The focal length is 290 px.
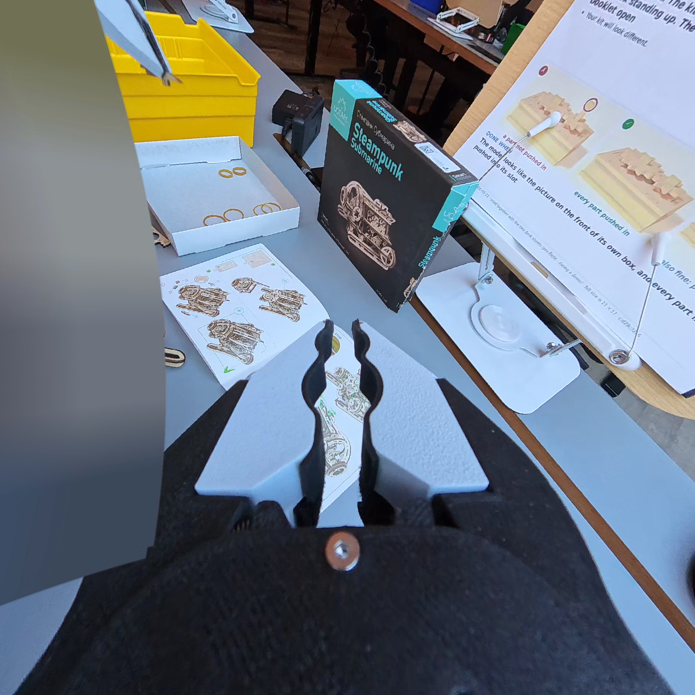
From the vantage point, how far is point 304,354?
10.8cm

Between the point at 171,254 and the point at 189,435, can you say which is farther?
the point at 171,254

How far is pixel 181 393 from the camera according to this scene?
0.27m

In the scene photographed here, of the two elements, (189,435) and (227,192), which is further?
(227,192)

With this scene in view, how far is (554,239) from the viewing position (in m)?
0.26

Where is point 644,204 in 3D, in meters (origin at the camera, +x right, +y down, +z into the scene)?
(0.222, -0.107, 0.219)

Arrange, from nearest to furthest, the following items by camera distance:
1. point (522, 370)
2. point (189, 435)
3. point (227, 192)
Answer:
point (189, 435) < point (522, 370) < point (227, 192)

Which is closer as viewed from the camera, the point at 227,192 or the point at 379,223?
the point at 379,223

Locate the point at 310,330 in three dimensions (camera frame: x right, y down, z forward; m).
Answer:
(-0.016, -0.007, 0.123)

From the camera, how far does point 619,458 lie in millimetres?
350

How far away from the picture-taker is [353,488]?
0.26 meters

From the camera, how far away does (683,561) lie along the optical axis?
0.30 meters

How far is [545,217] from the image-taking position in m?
0.26

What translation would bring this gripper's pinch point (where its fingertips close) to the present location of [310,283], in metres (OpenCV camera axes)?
(-0.047, -0.071, 0.227)

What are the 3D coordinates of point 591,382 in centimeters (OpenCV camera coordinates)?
(33.9, 4.9, 40.6)

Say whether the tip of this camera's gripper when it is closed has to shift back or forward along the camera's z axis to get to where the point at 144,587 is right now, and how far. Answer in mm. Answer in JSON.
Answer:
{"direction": "back", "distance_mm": 107}

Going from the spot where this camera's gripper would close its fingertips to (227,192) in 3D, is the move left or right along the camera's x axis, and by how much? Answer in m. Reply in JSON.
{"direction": "left", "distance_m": 0.176}

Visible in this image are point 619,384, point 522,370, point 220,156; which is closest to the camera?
point 522,370

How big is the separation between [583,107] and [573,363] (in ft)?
1.01

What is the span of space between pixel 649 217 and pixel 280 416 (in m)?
0.30

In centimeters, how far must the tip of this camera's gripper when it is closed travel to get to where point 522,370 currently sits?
32.9

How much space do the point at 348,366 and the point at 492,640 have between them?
0.28 meters

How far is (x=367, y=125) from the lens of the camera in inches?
11.56

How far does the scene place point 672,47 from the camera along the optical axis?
0.652ft

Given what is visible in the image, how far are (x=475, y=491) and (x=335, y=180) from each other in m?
0.40

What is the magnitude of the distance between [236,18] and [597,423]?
4.340 feet

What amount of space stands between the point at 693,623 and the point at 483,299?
0.39m
